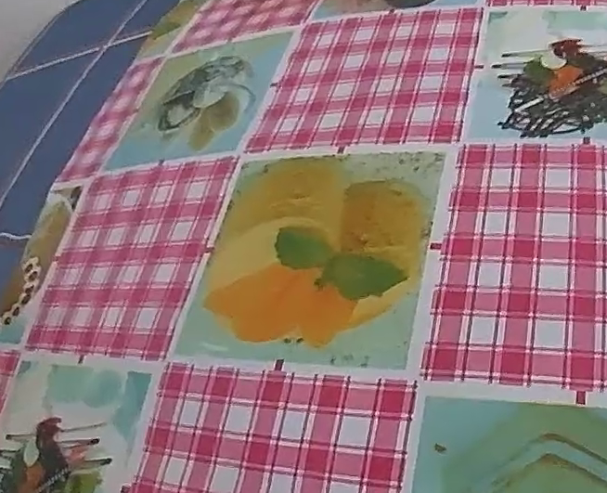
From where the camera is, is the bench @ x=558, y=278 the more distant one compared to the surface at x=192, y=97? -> no
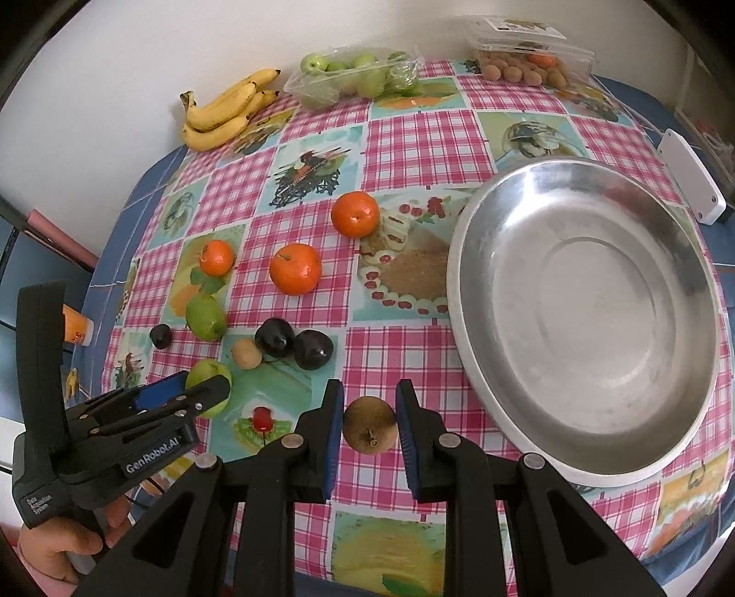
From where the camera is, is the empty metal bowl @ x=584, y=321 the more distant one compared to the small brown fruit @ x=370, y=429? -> yes
